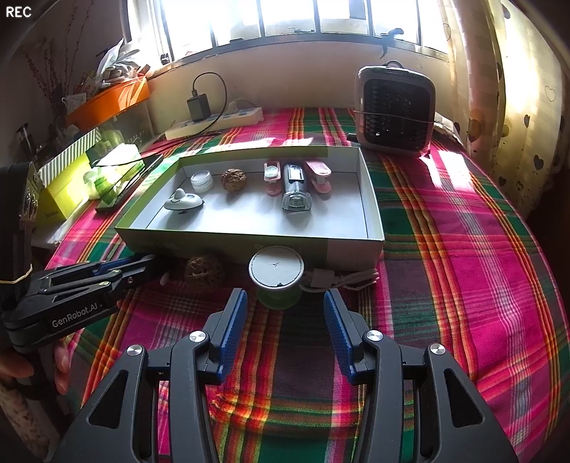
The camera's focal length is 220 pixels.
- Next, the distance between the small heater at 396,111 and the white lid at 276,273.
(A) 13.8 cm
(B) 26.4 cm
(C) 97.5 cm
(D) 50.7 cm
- B
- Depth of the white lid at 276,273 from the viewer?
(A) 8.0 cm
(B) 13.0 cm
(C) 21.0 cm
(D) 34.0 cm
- B
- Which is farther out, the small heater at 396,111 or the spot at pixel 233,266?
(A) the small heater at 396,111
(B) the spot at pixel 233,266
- A
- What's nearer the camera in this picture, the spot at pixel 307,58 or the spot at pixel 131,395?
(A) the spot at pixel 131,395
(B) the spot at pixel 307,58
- A
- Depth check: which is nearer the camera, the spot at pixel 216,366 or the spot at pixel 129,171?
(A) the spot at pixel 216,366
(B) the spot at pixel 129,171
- A
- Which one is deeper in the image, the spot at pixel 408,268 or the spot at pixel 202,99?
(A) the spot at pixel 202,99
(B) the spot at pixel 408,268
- A
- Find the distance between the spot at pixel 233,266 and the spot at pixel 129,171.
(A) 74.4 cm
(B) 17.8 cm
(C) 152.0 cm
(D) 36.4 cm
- D
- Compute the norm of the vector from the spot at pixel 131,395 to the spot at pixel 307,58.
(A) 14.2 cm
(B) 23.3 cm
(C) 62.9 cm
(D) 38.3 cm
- C
